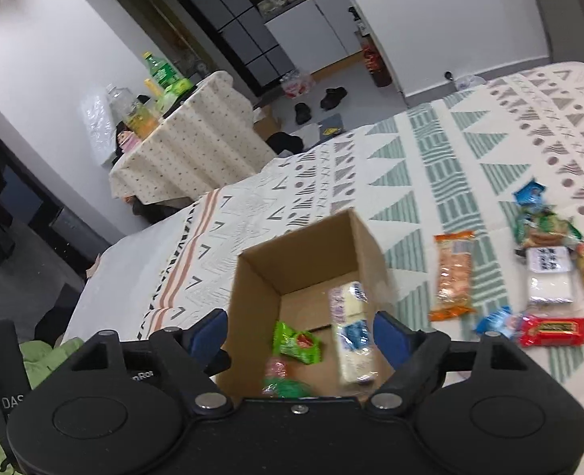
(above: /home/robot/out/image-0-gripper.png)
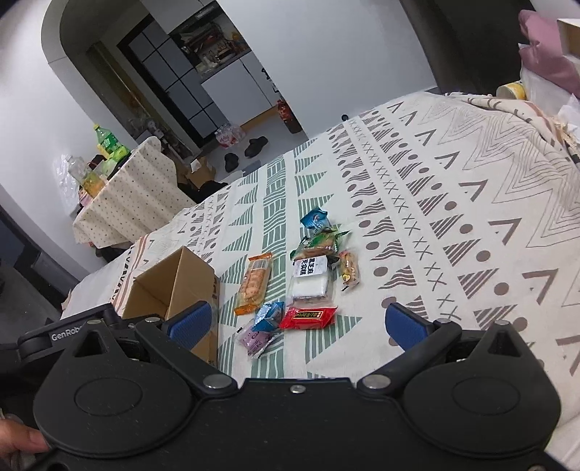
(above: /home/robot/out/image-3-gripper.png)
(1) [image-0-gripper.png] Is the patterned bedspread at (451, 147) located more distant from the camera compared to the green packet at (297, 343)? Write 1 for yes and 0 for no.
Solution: 1
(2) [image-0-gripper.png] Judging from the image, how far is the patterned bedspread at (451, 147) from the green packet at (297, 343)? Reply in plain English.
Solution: Approximately 0.378 metres.
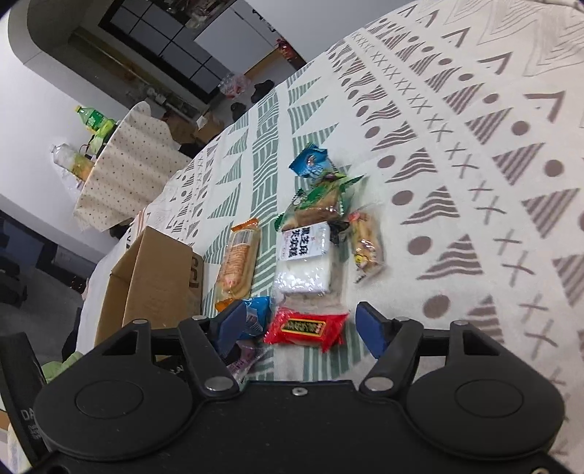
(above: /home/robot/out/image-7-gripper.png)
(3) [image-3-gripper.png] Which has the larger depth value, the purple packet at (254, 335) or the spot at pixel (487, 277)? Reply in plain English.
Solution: I'd go with the purple packet at (254, 335).
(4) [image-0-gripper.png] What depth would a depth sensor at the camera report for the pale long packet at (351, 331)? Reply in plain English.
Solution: 0.278 metres.
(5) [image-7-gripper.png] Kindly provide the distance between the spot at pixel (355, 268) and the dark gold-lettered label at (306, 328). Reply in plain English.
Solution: About 0.059 metres, straight-line.
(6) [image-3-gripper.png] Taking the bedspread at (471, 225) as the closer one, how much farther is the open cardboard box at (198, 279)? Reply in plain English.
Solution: The open cardboard box at (198, 279) is 0.131 metres farther back.
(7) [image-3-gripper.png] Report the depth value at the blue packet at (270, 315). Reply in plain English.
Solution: It's about 0.322 metres away.
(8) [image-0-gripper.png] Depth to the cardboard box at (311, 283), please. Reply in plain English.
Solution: Depth: 0.393 metres.
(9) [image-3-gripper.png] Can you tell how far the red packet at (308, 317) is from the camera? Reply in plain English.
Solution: 0.307 metres or so.
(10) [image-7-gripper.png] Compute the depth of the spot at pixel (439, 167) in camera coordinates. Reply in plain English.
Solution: 0.192 metres or so.
